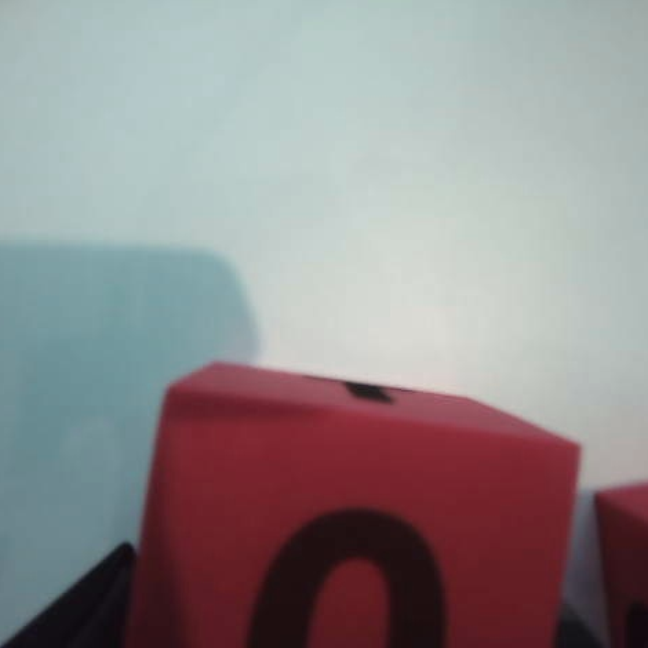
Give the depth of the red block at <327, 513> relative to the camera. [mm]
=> Estimated at 73 millimetres.
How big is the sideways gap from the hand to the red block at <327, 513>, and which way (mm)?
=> 3 millimetres right or so.
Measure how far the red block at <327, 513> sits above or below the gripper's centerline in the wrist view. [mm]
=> Should be 24 millimetres up.
